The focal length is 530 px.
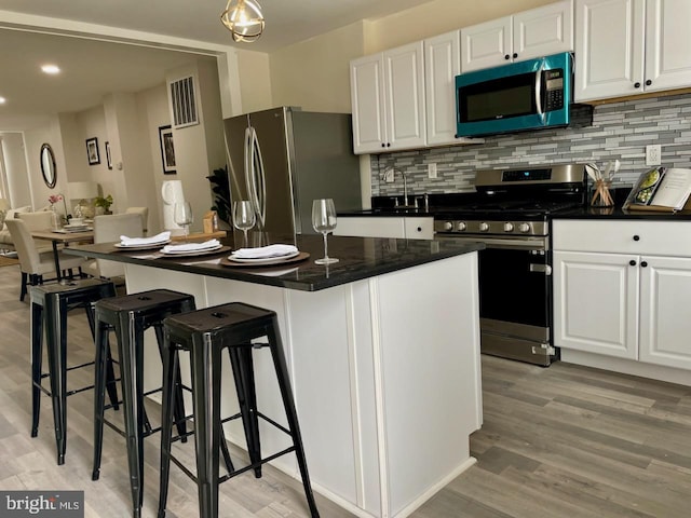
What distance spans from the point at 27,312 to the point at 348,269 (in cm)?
477

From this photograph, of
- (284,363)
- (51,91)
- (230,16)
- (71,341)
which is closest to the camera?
(284,363)

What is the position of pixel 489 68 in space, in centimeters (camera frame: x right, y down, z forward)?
(90, -118, 330)

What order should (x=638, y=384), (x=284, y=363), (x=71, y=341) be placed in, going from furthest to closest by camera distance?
1. (x=71, y=341)
2. (x=638, y=384)
3. (x=284, y=363)

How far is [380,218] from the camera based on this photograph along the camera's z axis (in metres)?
3.80

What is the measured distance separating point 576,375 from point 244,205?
6.58 ft

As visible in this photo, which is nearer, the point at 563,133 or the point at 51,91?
the point at 563,133

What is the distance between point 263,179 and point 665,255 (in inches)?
112

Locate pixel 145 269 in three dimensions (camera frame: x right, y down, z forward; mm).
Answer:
(-1031, 53, 2729)

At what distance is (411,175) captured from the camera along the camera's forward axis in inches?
169

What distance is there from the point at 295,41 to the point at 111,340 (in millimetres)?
2973

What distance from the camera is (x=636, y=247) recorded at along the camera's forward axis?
105 inches

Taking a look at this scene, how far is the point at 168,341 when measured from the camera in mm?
1701

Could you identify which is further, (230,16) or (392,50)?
(392,50)

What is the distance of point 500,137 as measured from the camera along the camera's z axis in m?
3.66

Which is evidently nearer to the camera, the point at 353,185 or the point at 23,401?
the point at 23,401

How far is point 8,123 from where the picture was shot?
9.70 m

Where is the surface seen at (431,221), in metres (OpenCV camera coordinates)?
(0.56, -0.24, 3.48)

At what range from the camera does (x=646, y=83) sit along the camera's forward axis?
2725mm

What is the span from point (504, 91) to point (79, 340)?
3.55 metres

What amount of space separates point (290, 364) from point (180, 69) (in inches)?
196

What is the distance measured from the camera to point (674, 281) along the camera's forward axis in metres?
2.57

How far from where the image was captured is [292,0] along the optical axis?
3652mm
